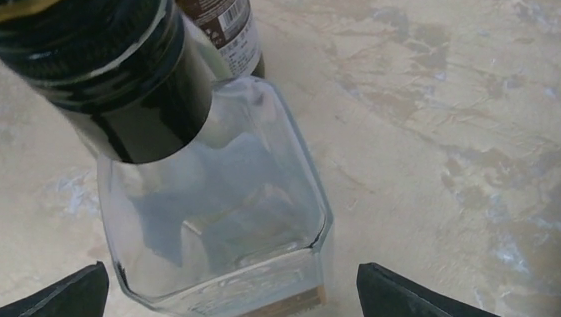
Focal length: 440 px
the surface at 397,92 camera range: 0.356 m
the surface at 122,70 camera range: 0.065 m
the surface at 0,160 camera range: 0.378 m
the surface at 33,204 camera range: 0.353 m
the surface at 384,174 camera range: 0.327 m
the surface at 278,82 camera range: 0.375 m
